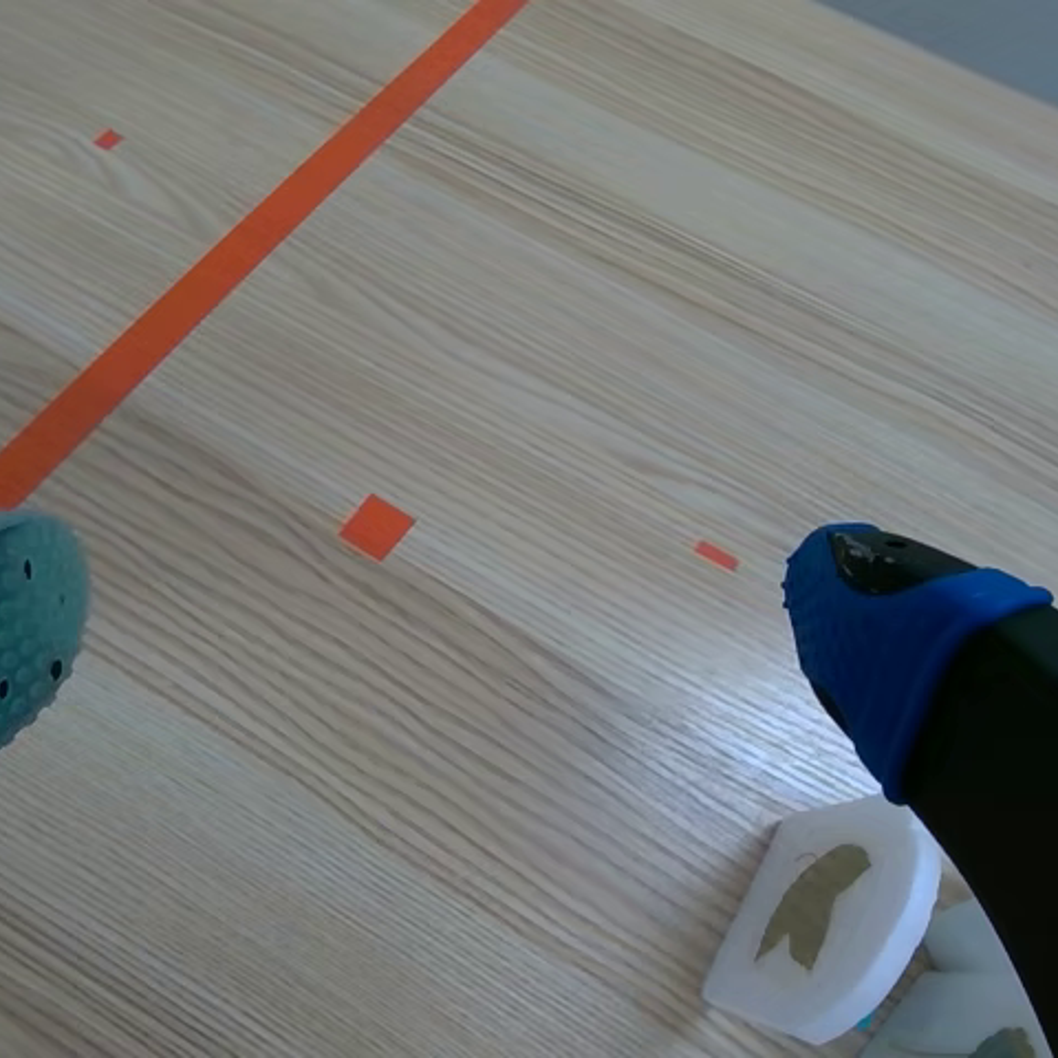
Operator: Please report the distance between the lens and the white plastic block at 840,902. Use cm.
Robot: 20.6 cm
